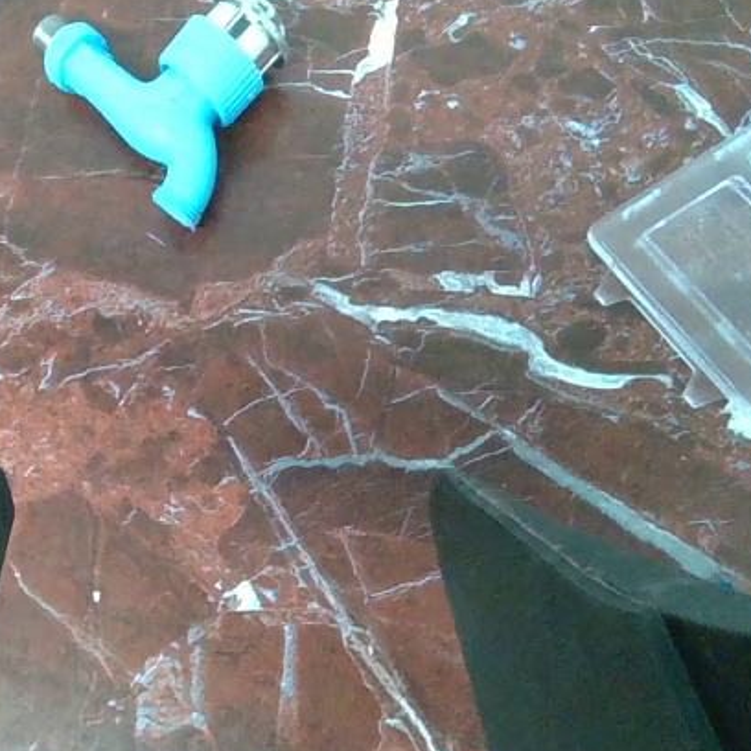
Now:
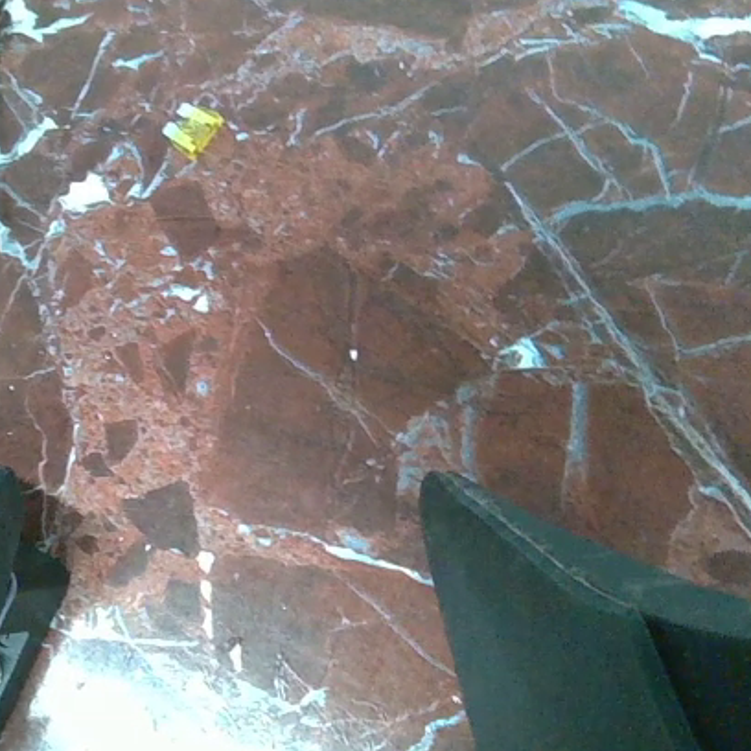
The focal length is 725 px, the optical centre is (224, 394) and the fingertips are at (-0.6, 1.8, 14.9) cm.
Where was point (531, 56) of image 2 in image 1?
[246, 323]
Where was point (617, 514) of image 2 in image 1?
[322, 747]
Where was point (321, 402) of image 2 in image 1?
[66, 643]
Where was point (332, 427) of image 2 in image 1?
[76, 669]
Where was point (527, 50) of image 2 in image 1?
[243, 318]
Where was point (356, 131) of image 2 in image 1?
[100, 380]
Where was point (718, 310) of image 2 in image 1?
[395, 558]
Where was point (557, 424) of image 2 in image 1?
[272, 662]
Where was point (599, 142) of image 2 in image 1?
[301, 405]
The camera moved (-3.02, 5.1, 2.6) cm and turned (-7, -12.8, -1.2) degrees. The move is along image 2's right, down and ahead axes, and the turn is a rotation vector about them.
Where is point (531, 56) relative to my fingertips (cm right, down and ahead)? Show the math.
Match in image 1: (246, 323)
Lens distortion: small
With the camera's turn undone = (246, 323) rotated by (7, 12.8, 1.2) degrees = (417, 230)
Disparity in y = 230 - 56 = 174 px
Pixels from centre = 230 - 394 = -164 px
Depth = (focal length × move down - pixels from centre × move ahead) / disparity = (725 × 5.1 - (-164) × 2.6) / 174 = (3697.5 - (-426.4)) / 174 = 4123.9 / 174 = 23.7 cm
Right of the camera ≈ 10.2 cm
Down from the camera ≈ -11.2 cm
From the fingertips = (right, down, depth) - fingertips = (10.2, -11.2, 23.7) - (-0.6, 1.8, 14.9) = (10.8, -13.0, 8.8) cm
Between the fingers? no
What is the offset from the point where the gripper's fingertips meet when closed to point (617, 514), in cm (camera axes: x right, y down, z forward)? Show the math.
Match in image 1: (322, 747)
Lens distortion: small
With the camera's turn undone = (322, 747) rotated by (7, 12.8, 1.2) degrees = (479, 662)
Disparity in y = 662 - 514 = 148 px
Pixels from centre = 662 - 394 = 268 px
Depth = (focal length × move down - pixels from centre × move ahead) / disparity = (725 × 5.1 - 268 × 2.6) / 148 = (3697.5 - 696.8) / 148 = 3000.7 / 148 = 20.3 cm
Right of the camera = (x - centre x) × depth / focal length = (617 - 224) × 20.3 / 725 = 11.0 cm
Down from the camera = (y - centre y) × depth / focal length = (514 - 394) × 20.3 / 725 = 3.4 cm
From the fingertips = (right, down, depth) - fingertips = (11.0, 3.4, 20.3) - (-0.6, 1.8, 14.9) = (11.6, 1.6, 5.4) cm
Between the fingers? no
